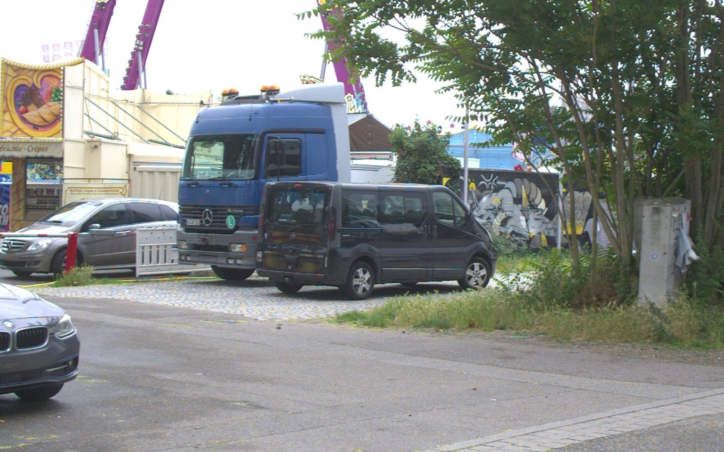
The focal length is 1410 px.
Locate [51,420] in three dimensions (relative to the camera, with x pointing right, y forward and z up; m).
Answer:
(-2.32, 10.48, -1.44)

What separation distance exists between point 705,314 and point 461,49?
5.53 metres

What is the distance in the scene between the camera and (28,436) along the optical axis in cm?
1003

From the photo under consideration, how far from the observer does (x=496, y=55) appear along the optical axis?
1748 centimetres

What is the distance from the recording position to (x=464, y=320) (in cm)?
1724

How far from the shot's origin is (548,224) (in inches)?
1417

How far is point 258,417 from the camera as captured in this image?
35.2 feet

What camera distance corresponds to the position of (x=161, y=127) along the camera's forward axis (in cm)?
4292

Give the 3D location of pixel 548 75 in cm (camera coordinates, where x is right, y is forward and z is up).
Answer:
(242, 1827, 195)

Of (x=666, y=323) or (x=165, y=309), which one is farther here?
(x=165, y=309)

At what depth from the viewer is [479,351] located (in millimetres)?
15049

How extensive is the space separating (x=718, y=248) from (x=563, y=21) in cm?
334

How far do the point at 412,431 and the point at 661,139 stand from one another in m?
9.27

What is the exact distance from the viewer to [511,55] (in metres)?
17.4

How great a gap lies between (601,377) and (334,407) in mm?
3181

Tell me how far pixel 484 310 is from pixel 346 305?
4.99 metres

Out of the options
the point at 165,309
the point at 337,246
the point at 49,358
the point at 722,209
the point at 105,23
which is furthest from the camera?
the point at 105,23

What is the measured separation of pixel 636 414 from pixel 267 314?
9.89 meters

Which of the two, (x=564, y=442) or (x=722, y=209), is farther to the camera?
(x=722, y=209)

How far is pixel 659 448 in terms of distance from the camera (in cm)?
943

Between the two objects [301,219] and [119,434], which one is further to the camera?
[301,219]

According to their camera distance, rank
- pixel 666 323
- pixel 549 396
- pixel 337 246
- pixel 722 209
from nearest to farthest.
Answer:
1. pixel 549 396
2. pixel 666 323
3. pixel 722 209
4. pixel 337 246

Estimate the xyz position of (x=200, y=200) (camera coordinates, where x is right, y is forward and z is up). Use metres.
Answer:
(-3.05, 26.57, 0.48)
